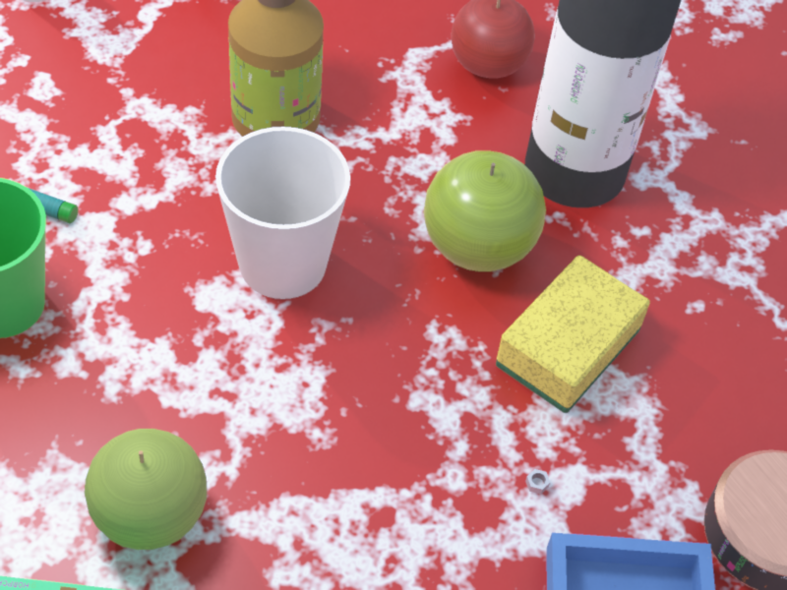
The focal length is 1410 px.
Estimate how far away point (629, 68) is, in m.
0.906
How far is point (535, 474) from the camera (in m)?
0.882
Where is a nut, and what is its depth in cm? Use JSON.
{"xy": [537, 475], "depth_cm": 88.3}
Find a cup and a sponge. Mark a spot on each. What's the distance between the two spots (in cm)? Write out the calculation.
Cup: at (282, 195), depth ≈ 96.1 cm
Sponge: at (572, 333), depth ≈ 91.0 cm
Difference across the image ≈ 21.3 cm
Depth difference = 96.1 − 91.0 = 5.1 cm
Total distance = √(difference across the image² + depth difference²) = √(21.3² + 5.1²) = 21.9 cm
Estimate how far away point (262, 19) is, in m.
0.952
